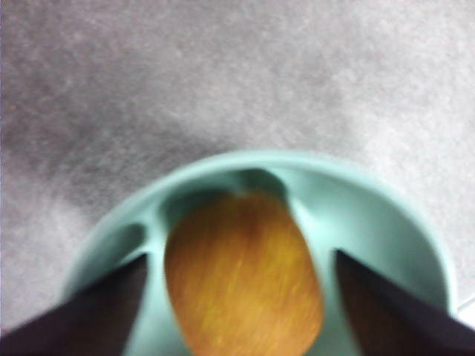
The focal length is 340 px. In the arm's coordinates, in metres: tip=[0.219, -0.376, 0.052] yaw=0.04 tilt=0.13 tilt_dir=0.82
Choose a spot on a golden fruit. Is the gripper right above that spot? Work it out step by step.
Golden fruit: at (244, 275)
Where the gripper would land: (245, 259)
Error right in the image ≈ -0.003 m
Error up in the image ≈ 0.006 m (measured parallel to the ground, though from here the point appears below the landing spot)
Image right, in the arm's axes = (cos(yaw), sin(yaw)) = (cos(0.04), sin(0.04)) = (0.999, 0.040)
Image up, in the arm's axes = (-sin(yaw), cos(yaw)) = (-0.040, 0.999)
Move = error right × image right + error up × image up = -0.003 × (0.999, 0.040) + 0.006 × (-0.040, 0.999) = (-0.003, 0.006) m
New position = tip + move = (0.219, -0.376) + (-0.003, 0.006) = (0.216, -0.370) m
Length of the move = √((-0.003)² + 0.006²) = 0.007 m
Lined up (within 0.02 m)? 0.007 < 0.02, so yes
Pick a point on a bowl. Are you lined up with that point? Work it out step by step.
Bowl: at (297, 159)
Where the gripper would land: (245, 259)
Error right in the image ≈ 0.025 m
Error up in the image ≈ 0.031 m
Image right, in the arm's axes = (cos(yaw), sin(yaw)) = (cos(0.04), sin(0.04)) = (0.999, 0.040)
Image up, in the arm's axes = (-sin(yaw), cos(yaw)) = (-0.040, 0.999)
Move = error right × image right + error up × image up = 0.025 × (0.999, 0.040) + 0.031 × (-0.040, 0.999) = (0.024, 0.032) m
New position = tip + move = (0.219, -0.376) + (0.024, 0.032) = (0.243, -0.344) m
Length of the move = √(0.024² + 0.032²) = 0.040 m
Lined up (within 0.02 m)? 0.040 ≥ 0.02, so no
